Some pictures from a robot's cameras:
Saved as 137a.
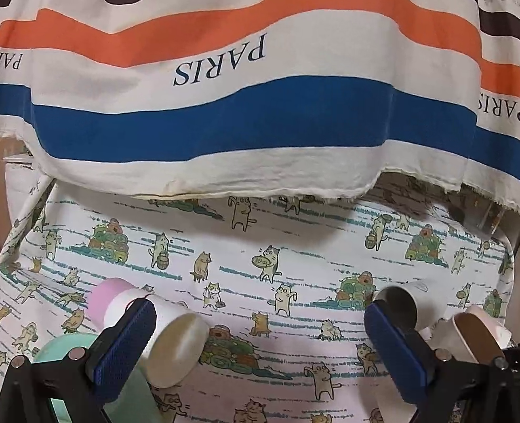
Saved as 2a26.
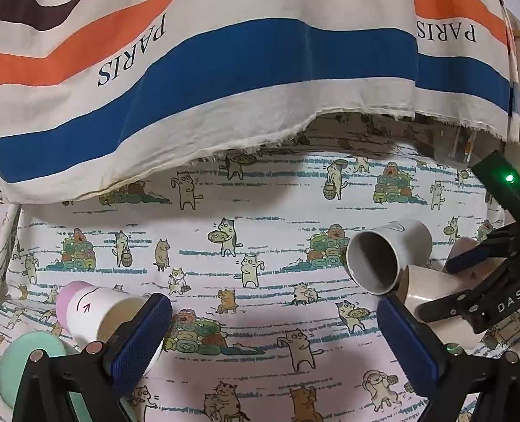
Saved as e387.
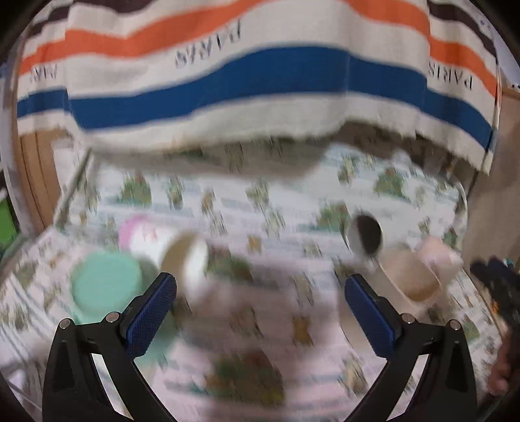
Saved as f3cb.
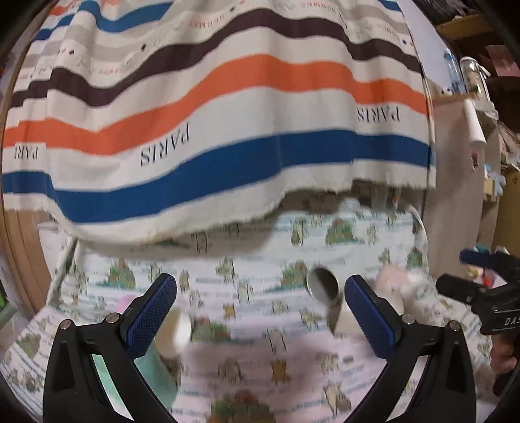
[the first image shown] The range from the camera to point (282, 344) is 25.8 centimetres.
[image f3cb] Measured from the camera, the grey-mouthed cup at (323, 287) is 38.4 centimetres away.
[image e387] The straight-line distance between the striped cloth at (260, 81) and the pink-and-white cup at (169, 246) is 19.5 centimetres.
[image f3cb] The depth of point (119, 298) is 33.1 centimetres.
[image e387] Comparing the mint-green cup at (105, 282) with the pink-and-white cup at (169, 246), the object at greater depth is the pink-and-white cup.
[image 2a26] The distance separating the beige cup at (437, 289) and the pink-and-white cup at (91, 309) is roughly 29.5 centimetres.
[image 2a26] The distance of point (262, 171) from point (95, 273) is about 29.2 centimetres.
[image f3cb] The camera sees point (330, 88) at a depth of 29.1 centimetres.
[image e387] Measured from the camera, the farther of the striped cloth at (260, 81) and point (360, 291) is the striped cloth at (260, 81).
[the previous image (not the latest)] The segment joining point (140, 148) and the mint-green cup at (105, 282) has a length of 20.7 centimetres.
